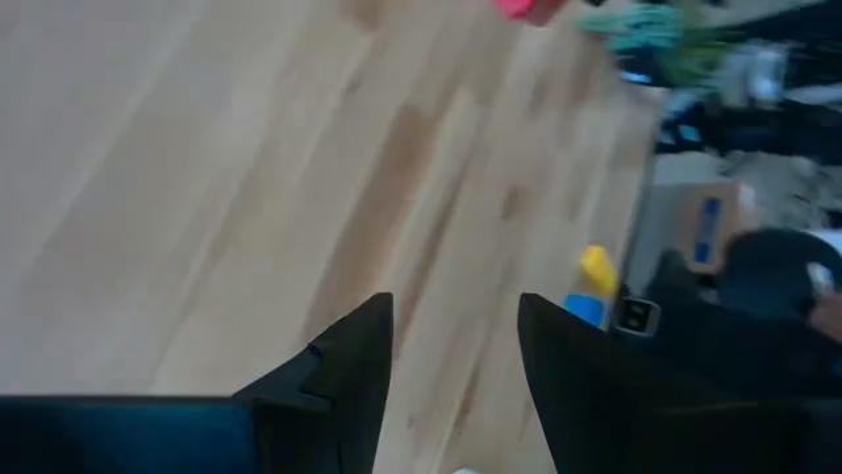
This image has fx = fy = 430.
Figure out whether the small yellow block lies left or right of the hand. Right
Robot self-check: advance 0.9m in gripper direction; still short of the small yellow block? No
